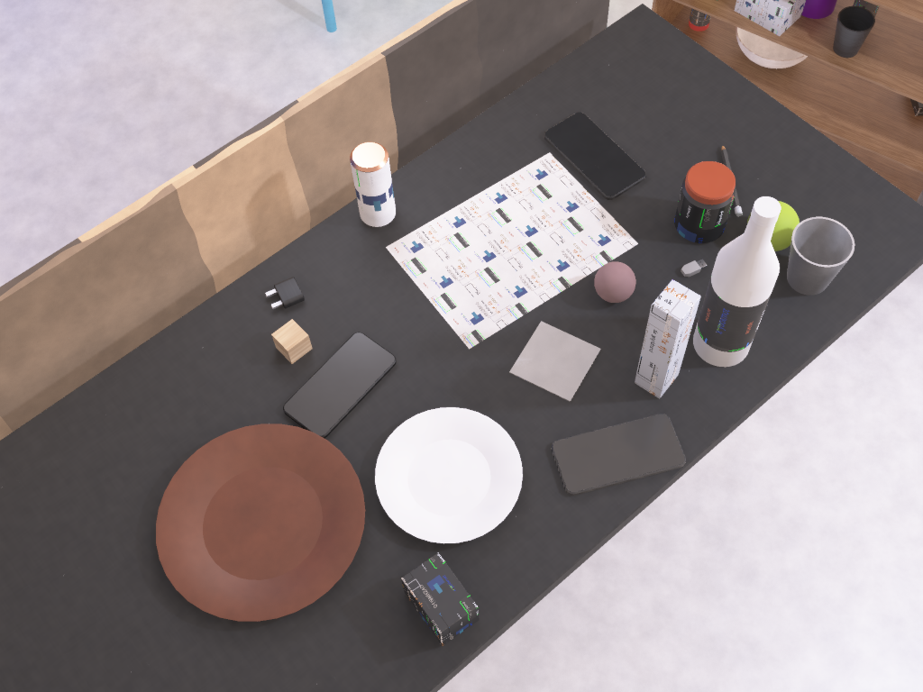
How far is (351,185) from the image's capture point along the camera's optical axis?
1.758 metres

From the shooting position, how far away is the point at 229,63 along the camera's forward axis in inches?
115.77

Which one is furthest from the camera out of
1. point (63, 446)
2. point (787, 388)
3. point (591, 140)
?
point (787, 388)

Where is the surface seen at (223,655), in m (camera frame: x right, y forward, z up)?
(-0.282, 1.306, -0.366)

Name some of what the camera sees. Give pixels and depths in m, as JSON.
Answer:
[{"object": "phone", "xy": [617, 454], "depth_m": 1.411}, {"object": "plate", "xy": [260, 523], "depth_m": 1.384}]

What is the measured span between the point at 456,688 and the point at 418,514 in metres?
0.848

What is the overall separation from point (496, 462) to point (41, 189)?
180.4 centimetres

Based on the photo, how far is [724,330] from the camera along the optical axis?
1403mm

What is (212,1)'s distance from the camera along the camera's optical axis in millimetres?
3062

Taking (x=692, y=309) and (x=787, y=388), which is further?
(x=787, y=388)

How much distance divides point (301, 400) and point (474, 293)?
286 mm

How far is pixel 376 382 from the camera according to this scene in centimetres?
147.7

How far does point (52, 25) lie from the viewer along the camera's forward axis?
303.4 cm

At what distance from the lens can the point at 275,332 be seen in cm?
148.7

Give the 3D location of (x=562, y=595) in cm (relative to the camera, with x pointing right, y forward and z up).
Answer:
(19.9, 218.5, -49.3)

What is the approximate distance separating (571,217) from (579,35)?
47.2cm

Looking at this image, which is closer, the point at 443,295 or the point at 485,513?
the point at 485,513

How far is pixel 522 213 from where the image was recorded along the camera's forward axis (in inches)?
63.69
